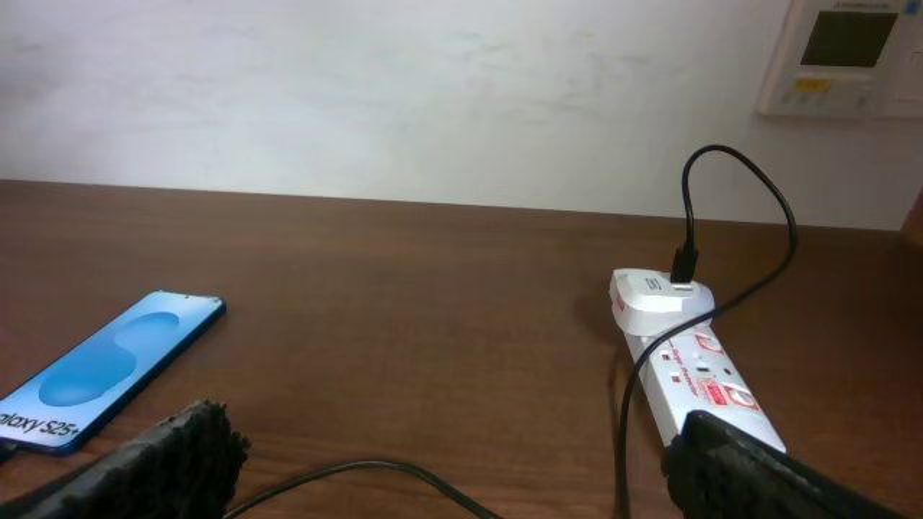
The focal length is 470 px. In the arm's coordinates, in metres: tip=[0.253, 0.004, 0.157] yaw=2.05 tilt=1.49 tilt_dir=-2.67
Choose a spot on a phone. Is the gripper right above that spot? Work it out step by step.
Phone: pixel (101, 372)
Spot straight below the gripper: below the picture
Error right in the picture ≈ -0.245 m
Error up in the picture ≈ 0.178 m
Picture right, in the arm's axes = (cos(yaw), sin(yaw)) = (cos(2.05), sin(2.05)) = (-0.461, 0.887)
Picture up, in the arm's axes = (-sin(yaw), cos(yaw)) = (-0.887, -0.461)
Move = error right × picture right + error up × picture up = -0.245 × (-0.461, 0.887) + 0.178 × (-0.887, -0.461) = (-0.045, -0.299) m
Target = tip + move = (0.253, 0.004) + (-0.045, -0.299) = (0.208, -0.295) m
Distance to move = √((-0.045)² + (-0.299)²) = 0.302 m
Lined up (within 0.02 m)? 0.302 ≥ 0.02, so no
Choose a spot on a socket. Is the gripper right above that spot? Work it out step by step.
Socket: pixel (694, 362)
Spot straight below the gripper: below the picture
Error right in the picture ≈ 0.172 m
Error up in the picture ≈ 0.188 m
Picture right, in the arm's axes = (cos(yaw), sin(yaw)) = (cos(2.05), sin(2.05)) = (-0.461, 0.887)
Picture up, in the arm's axes = (-sin(yaw), cos(yaw)) = (-0.887, -0.461)
Move = error right × picture right + error up × picture up = 0.172 × (-0.461, 0.887) + 0.188 × (-0.887, -0.461) = (-0.246, 0.066) m
Target = tip + move = (0.253, 0.004) + (-0.246, 0.066) = (0.007, 0.070) m
Distance to move = √((-0.246)² + 0.066²) = 0.255 m
Lined up (within 0.02 m)? 0.255 ≥ 0.02, so no
